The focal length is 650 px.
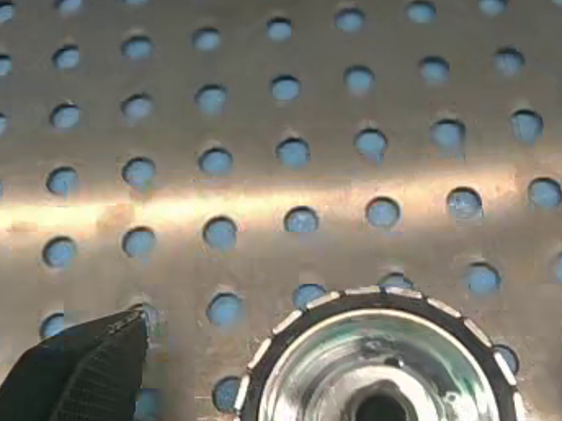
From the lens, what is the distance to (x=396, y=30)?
0.480 ft

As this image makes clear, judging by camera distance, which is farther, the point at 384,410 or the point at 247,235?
the point at 247,235

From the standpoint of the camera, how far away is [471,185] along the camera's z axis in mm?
128

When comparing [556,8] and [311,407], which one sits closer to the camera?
[311,407]

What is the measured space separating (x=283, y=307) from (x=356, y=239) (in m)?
0.02

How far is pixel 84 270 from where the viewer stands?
12.6cm

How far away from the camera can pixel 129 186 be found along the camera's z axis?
0.439 ft

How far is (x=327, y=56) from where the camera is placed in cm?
14.5

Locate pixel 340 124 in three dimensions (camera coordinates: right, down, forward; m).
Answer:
(0.012, -0.018, 0.136)

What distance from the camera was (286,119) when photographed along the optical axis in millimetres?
138

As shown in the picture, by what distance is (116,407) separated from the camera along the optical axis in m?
0.09

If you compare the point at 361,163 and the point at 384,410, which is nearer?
the point at 384,410

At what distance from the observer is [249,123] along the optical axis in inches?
5.45

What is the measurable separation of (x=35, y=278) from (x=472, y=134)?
9.2cm

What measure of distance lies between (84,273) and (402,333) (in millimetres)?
62

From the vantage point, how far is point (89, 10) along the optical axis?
15.7 cm

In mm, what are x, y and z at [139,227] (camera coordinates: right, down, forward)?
(-28, 4, 129)

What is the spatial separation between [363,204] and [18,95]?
0.267 ft

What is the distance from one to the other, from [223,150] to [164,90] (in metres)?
0.02

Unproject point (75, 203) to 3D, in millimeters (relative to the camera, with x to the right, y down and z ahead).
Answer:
(-42, -1, 133)

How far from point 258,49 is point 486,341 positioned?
0.266 feet
